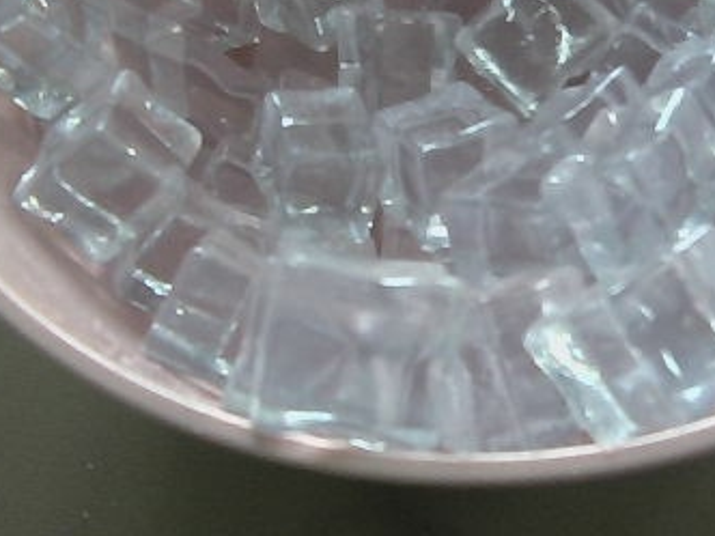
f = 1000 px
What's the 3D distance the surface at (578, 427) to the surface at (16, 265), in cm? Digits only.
8.4
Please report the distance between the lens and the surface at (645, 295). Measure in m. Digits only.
0.147
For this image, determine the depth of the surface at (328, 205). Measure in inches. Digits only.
7.5
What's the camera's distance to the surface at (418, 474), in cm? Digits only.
12.3
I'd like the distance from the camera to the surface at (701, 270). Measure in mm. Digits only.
145
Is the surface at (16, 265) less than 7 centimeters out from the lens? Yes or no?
no
